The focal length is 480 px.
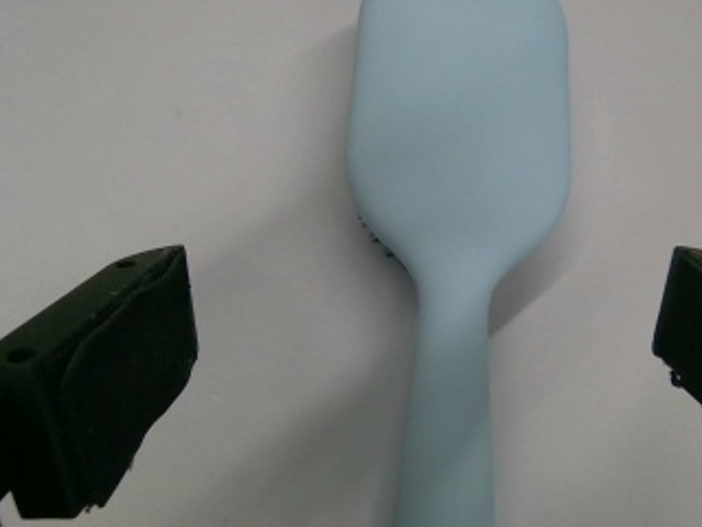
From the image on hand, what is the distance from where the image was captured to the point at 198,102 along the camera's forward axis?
18.8 cm

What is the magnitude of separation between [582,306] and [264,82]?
0.148 meters

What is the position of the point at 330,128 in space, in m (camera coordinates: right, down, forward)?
(-0.008, -0.052, 0.186)

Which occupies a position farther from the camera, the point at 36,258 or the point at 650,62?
the point at 650,62

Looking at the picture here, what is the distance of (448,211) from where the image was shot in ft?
0.445

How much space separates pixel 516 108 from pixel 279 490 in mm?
140

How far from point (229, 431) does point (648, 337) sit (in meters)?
0.146

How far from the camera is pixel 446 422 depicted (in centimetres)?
12.5

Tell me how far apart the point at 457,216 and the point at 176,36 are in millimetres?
142

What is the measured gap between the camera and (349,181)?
0.143 meters

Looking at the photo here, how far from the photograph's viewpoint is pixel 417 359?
13.3 cm

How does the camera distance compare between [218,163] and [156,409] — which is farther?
[218,163]

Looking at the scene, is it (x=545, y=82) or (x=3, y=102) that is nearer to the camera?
(x=545, y=82)

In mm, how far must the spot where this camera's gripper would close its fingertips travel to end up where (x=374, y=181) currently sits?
42

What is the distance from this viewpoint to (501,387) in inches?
6.08

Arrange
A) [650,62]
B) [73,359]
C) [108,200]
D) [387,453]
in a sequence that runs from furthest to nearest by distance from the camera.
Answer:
[650,62] → [108,200] → [387,453] → [73,359]

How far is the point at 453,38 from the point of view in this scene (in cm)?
15.5

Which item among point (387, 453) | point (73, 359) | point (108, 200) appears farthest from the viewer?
point (108, 200)

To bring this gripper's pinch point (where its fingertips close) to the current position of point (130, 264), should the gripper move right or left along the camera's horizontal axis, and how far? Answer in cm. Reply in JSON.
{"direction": "left", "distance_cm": 5.9}

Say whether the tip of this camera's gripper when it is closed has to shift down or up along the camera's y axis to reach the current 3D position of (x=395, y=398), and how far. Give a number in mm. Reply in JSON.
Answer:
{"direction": "down", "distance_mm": 42}

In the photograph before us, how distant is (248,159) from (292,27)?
0.065m

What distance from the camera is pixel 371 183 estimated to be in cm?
14.0

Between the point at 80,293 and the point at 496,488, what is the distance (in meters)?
0.129

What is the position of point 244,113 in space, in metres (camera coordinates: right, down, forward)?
(-0.040, -0.058, 0.187)

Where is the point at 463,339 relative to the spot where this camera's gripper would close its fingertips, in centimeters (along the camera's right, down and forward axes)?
(1.1, 1.9, 2.1)

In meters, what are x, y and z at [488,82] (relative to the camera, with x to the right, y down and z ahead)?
(0.045, -0.059, 0.152)

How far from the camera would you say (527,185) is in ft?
0.460
